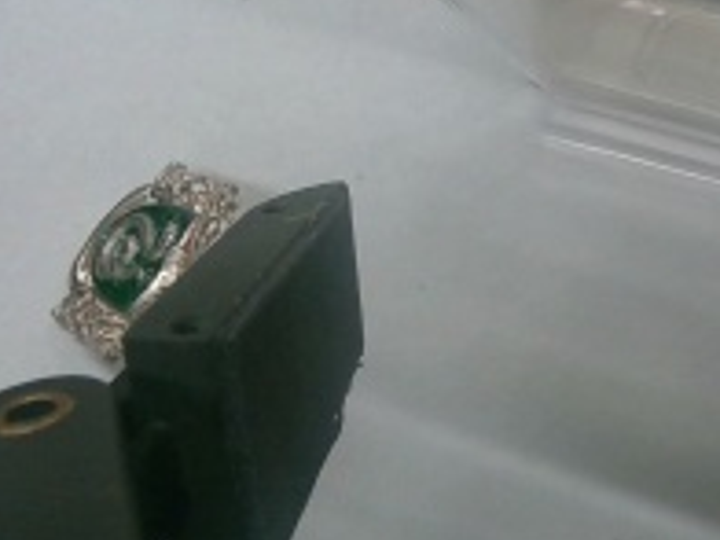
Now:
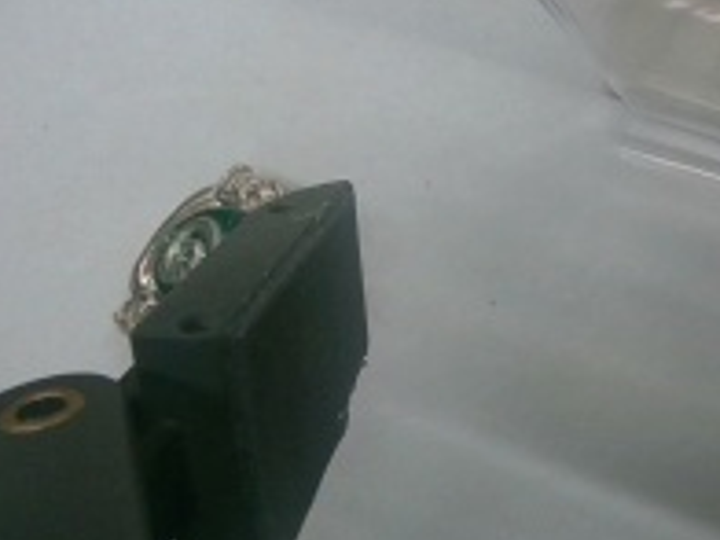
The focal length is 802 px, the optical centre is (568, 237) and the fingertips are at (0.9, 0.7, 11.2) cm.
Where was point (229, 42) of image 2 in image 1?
[167, 46]
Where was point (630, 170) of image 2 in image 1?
[558, 159]
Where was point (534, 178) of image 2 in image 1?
[463, 168]
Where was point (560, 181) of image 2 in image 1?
[488, 170]
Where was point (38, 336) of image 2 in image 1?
out of view
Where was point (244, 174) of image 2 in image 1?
[178, 171]
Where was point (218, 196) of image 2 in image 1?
[154, 193]
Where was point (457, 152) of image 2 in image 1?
[389, 145]
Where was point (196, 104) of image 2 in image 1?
[134, 107]
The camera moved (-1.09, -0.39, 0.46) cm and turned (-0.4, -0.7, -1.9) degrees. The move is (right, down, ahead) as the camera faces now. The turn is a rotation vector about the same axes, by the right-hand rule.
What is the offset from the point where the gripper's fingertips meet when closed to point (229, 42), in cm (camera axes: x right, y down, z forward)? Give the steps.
Same point in image 1: (167, 46)
Lens distortion: small
Without the rotation = (167, 46) rotated by (0.4, 0.7, 1.9) degrees = (185, 28)
Parallax in x = 185 - 229 = -44 px
Pixels from centre = 185 - 568 = -383 px
Depth = (focal length * move right - pixels from centre * move ahead) / parallax = (802 * (-1.09) - (-383) * 0.46) / (-44) = (-874.18 - (-176.18)) / (-44) = -698 / (-44) = 15.9 cm
Right of the camera = (x - centre x) * depth / focal length = (229 - 568) * 15.9 / 802 = -6.7 cm
Down from the camera = (y - centre y) * depth / focal length = (42 - 237) * 15.9 / 802 = -3.9 cm
Offset = (right, down, depth) - fingertips = (-6.7, -3.9, 15.9) - (0.9, 0.7, 11.2) = (-7.6, -4.6, 4.7) cm
Between the fingers? no
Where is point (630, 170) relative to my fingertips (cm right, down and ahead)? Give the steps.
Same point in image 1: (558, 159)
Lens distortion: small
Without the rotation = (558, 159) rotated by (0.4, 0.7, 1.9) degrees = (570, 153)
Parallax in x = 570 - 630 = -60 px
Pixels from centre = 570 - 568 = 2 px
Depth = (focal length * move right - pixels from centre * move ahead) / parallax = (802 * (-1.09) - 2 * 0.46) / (-60) = (-874.18 - 0.92) / (-60) = -875.1 / (-60) = 14.6 cm
Right of the camera = (x - centre x) * depth / focal length = (630 - 568) * 14.6 / 802 = 1.1 cm
Down from the camera = (y - centre y) * depth / focal length = (170 - 237) * 14.6 / 802 = -1.2 cm
Offset = (right, down, depth) - fingertips = (1.1, -1.2, 14.6) - (0.9, 0.7, 11.2) = (0.2, -1.9, 3.4) cm
Between the fingers? no
